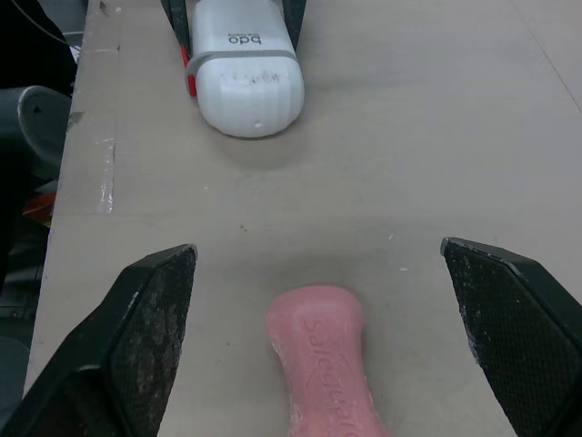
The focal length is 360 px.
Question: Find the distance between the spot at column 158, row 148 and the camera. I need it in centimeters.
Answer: 22.2 cm

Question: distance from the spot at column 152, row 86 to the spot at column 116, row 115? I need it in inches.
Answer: 1.3 in

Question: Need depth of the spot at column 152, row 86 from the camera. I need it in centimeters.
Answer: 24.5 cm

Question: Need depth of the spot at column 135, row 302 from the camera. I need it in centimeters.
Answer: 6.4 cm

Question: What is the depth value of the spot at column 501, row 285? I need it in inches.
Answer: 2.9 in

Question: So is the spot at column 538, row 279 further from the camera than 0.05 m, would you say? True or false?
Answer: True

